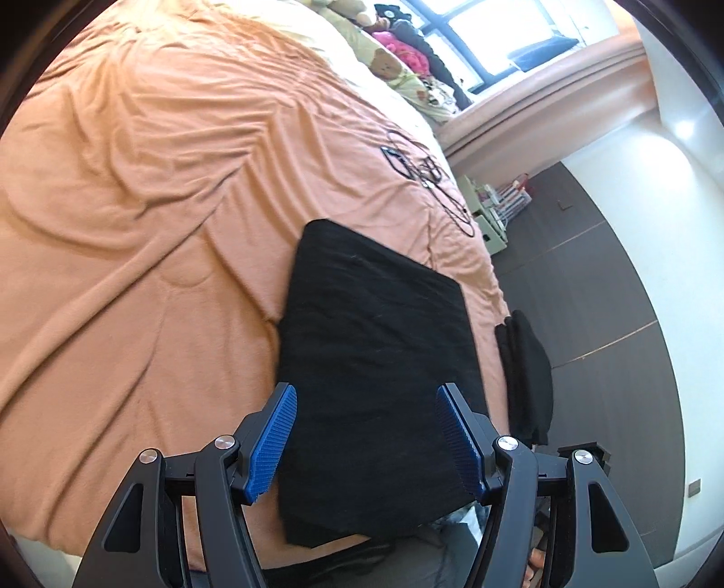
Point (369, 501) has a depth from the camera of 18.1 cm.
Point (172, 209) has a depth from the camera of 18.9 cm.
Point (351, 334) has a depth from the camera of 24.3 cm.
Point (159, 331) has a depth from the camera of 15.6 cm.
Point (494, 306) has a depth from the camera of 70.8 cm.
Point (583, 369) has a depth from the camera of 108.7 cm.
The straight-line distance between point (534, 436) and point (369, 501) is 52.7 cm.
